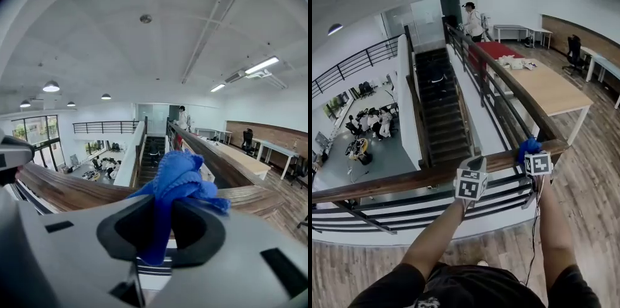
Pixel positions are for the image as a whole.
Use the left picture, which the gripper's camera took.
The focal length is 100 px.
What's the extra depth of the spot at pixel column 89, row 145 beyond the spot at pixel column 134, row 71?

roughly 17.3 feet

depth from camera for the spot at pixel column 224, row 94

roughly 14.6 feet

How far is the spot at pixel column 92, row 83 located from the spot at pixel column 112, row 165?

roughly 17.9 feet

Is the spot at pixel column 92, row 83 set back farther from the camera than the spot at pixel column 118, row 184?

yes

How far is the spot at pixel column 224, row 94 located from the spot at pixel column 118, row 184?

roughly 24.4 feet

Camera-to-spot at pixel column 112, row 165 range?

roughly 20.9 feet

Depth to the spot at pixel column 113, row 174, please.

roughly 19.5 feet

